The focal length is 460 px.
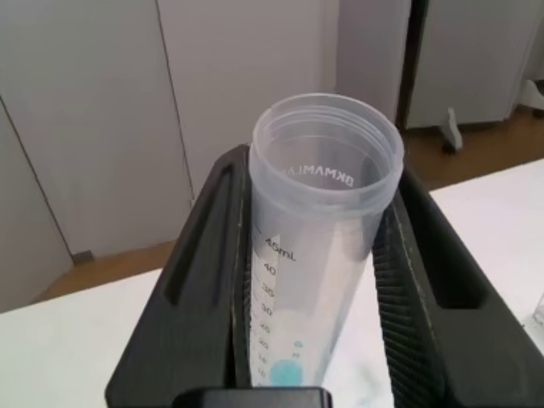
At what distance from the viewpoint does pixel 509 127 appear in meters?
1.848

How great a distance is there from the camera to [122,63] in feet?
3.587

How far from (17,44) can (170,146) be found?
443 mm

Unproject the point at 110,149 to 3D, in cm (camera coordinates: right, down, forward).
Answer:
(-43.6, -14.9, 123.3)

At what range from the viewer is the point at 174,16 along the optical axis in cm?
104.0

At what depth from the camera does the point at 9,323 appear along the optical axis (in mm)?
426

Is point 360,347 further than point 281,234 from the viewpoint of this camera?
Yes

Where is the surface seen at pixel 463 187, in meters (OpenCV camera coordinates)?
(0.221, -0.019, 0.536)

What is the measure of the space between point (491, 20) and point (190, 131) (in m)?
1.092

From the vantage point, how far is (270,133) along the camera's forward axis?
111 mm

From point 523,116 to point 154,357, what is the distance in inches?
84.61

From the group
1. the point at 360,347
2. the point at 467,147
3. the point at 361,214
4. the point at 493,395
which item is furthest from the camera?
the point at 467,147

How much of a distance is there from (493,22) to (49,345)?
5.421 ft

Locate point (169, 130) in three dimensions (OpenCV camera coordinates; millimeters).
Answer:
(-280, -201, 1243)

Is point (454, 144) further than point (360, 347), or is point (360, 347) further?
point (454, 144)

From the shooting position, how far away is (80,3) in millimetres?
986

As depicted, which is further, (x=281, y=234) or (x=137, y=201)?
(x=137, y=201)

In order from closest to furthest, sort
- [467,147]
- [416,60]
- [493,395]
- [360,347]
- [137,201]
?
[493,395]
[360,347]
[137,201]
[416,60]
[467,147]

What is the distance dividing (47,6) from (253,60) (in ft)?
1.522

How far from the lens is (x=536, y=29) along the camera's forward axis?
5.077 ft

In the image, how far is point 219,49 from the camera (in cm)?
104.9

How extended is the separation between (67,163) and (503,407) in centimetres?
130.9

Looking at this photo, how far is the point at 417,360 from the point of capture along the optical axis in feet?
0.261
